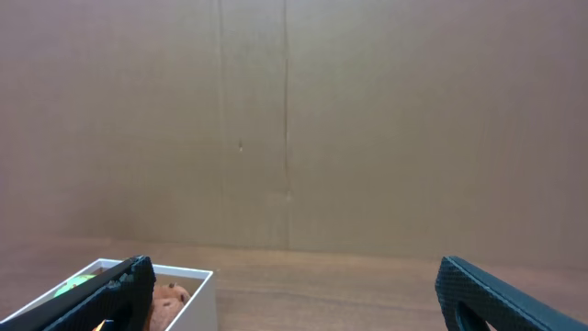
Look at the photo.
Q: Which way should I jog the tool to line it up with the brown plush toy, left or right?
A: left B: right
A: A
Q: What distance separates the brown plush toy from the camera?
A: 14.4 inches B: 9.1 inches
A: A
